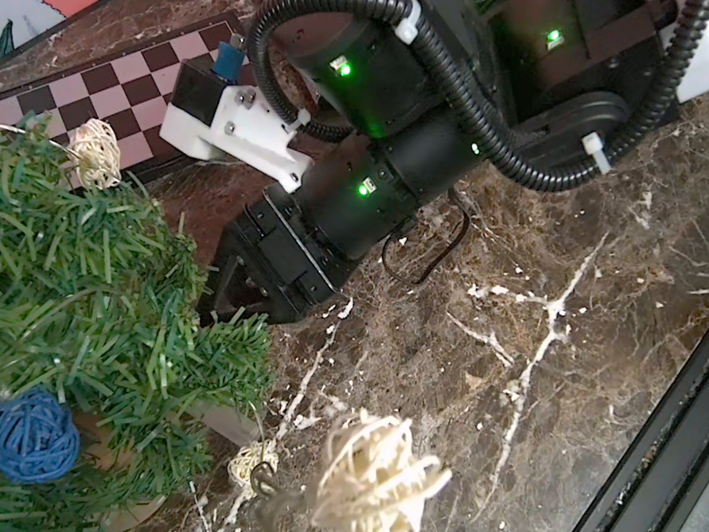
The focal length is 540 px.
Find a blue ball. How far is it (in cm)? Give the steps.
Pixel: (29, 436)
Endpoints: (13, 399), (46, 482)
Apparent span = √((46 − 13)² + (482 − 399)²) = 89 px
Physical span ≈ 2.7 cm
Distance from the camera = focal length × physical span / apparent span = 540 × 2.7 / 89 = 16.4 cm
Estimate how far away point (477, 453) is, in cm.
43.5
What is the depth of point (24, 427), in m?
0.170
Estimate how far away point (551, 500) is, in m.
0.422
